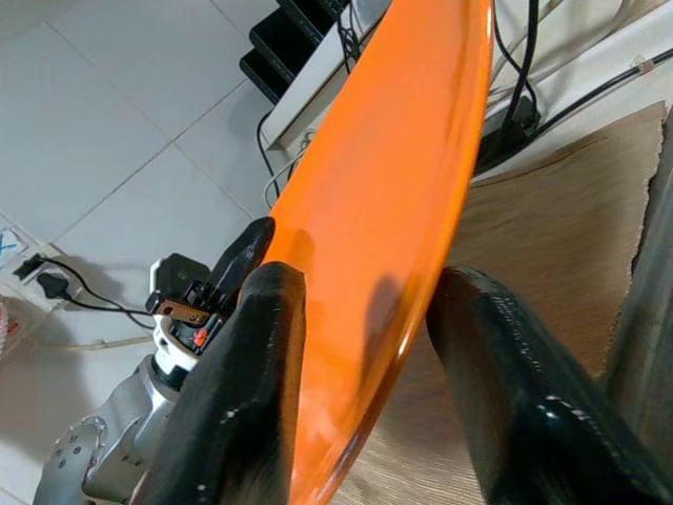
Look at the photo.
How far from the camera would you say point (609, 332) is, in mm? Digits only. 205
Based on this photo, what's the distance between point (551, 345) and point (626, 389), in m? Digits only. 0.157
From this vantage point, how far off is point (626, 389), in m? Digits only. 0.181
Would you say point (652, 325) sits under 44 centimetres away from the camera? Yes
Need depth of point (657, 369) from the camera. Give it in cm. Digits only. 18.6
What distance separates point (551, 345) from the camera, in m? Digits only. 0.064
